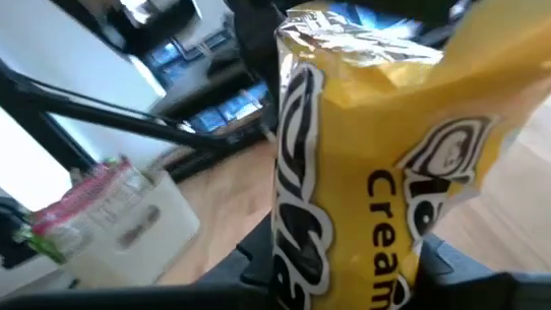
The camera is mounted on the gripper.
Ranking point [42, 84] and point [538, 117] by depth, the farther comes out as point [42, 84].
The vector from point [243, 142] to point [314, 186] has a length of 48.9 cm.
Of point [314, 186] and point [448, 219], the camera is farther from point [448, 219].
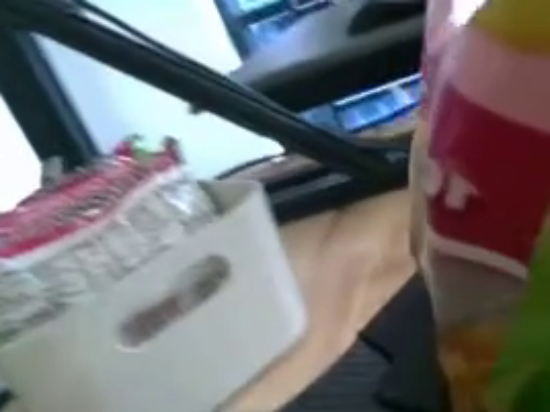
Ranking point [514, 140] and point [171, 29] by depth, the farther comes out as point [171, 29].
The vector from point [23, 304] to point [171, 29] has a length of 255.9 cm.
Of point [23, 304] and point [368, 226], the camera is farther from point [368, 226].
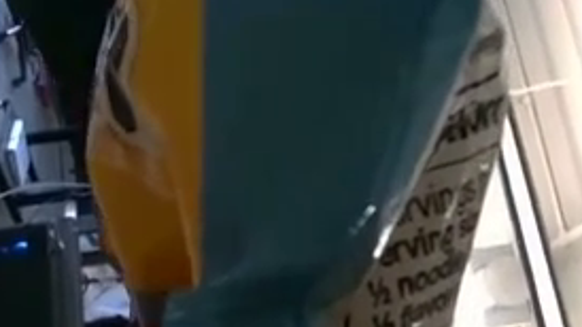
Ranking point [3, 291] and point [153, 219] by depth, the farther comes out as point [3, 291].
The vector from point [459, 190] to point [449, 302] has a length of 1.2 cm.
